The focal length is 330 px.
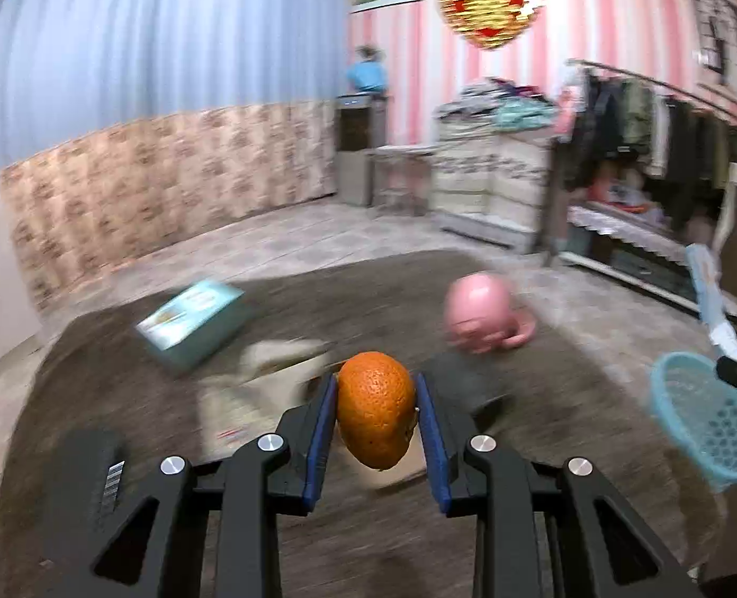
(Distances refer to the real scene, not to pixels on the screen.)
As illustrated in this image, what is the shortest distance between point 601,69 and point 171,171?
298.8 cm

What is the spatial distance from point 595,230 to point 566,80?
3.163 ft

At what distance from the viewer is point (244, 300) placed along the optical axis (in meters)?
0.44

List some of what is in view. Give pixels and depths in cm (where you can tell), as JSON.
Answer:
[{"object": "clothes rack", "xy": [656, 125]}, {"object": "teal box", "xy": [196, 319], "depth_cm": 33.1}, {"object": "dark rug", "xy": [353, 537], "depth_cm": 18.9}]

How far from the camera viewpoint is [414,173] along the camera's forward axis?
2580 mm

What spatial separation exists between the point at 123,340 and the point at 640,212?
2619 millimetres

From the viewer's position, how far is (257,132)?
7.531 ft

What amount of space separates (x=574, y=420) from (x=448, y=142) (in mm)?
2095

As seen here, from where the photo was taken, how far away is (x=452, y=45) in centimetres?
199.2

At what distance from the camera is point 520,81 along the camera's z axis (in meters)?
1.83

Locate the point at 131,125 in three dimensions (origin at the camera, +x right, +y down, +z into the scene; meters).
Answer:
(-1.557, -1.137, 1.489)

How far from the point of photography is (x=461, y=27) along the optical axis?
1861 mm

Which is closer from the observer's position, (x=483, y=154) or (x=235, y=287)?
(x=235, y=287)

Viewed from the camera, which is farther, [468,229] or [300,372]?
[468,229]

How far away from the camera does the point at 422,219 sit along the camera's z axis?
2.56 meters

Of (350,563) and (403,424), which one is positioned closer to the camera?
(403,424)

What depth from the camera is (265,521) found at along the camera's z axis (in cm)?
4.8

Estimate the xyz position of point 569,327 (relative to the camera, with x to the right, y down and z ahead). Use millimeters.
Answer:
(913, 126, 1279)
